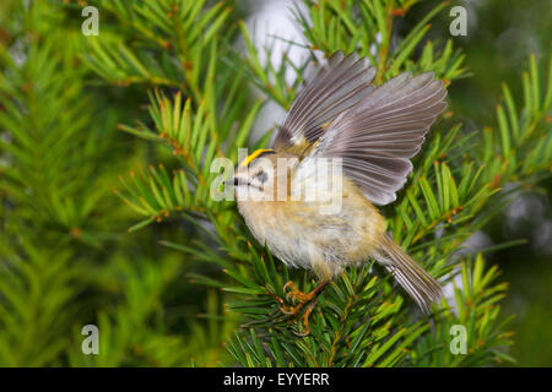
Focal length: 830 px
The range from the camera to the bird perched on branch at (345, 177) is 0.278 m.
Given the spot at pixel (400, 108) and the spot at pixel (501, 59), the farther one from the lens is the spot at pixel (501, 59).
The spot at pixel (501, 59) and the bird perched on branch at (345, 177) are 0.105 m apart.
The spot at pixel (98, 175) sits 0.326 m from the camera.
Looking through the camera, the spot at pixel (46, 270) is about 0.317 m away.
Measured point to point, the spot at pixel (98, 175) and the spot at pixel (400, 108) are 0.131 m apart.
